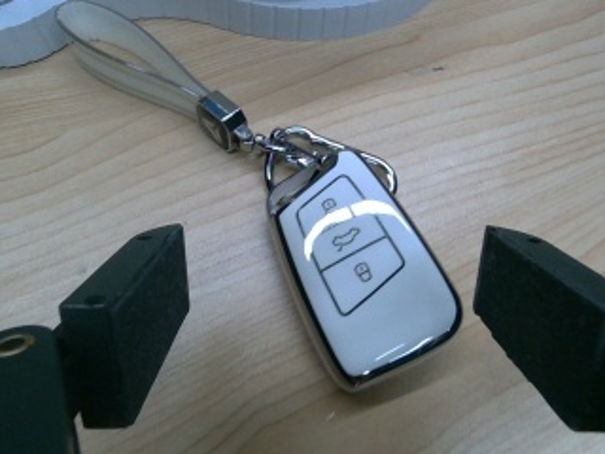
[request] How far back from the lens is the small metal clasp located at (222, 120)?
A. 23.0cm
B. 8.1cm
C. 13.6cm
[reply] C. 13.6cm
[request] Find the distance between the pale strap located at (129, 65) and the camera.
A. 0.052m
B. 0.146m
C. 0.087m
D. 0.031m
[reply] B. 0.146m
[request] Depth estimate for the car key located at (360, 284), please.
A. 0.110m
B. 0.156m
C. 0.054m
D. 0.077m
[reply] A. 0.110m
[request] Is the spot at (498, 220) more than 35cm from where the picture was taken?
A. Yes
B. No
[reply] B. No
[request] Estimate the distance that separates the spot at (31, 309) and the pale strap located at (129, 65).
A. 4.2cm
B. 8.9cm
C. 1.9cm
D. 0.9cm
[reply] B. 8.9cm
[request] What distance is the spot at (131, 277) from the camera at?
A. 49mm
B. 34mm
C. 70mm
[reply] C. 70mm
